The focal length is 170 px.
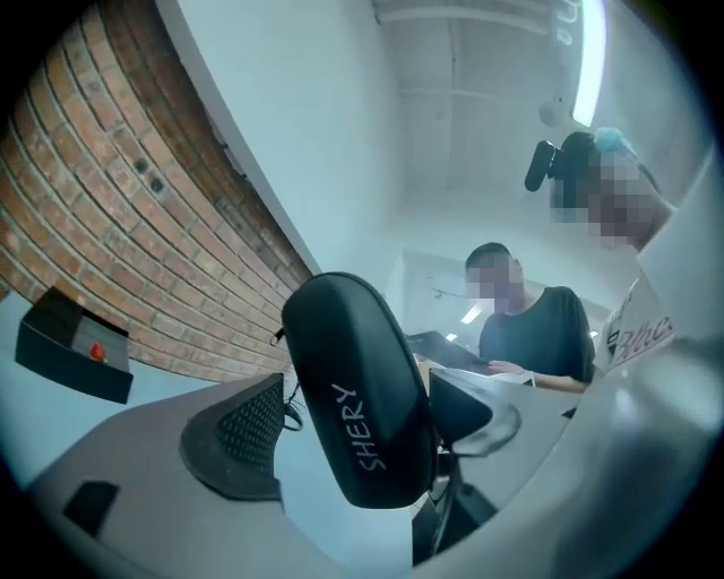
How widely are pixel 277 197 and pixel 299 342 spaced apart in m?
0.567

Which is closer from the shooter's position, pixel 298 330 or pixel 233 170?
pixel 298 330

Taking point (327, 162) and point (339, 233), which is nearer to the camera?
point (327, 162)

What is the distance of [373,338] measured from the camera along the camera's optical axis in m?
0.097

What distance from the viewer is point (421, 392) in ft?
0.312

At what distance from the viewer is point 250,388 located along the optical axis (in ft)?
0.268

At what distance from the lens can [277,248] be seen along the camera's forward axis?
708mm

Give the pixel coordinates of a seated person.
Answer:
(534,329)

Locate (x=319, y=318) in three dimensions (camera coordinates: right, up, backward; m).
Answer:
(-0.024, -0.018, -0.102)

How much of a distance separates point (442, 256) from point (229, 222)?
1.528m

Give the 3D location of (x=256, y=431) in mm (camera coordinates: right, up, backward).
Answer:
(-61, -85, -74)

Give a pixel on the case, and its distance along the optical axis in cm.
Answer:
(355, 389), 9.2 cm

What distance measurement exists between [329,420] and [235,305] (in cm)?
67.3

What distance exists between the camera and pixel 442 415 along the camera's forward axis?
0.082 metres

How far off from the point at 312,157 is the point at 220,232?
1.473 ft

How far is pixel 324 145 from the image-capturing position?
23.42 inches

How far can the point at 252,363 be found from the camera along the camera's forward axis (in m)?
0.705

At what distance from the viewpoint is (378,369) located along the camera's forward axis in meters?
0.093
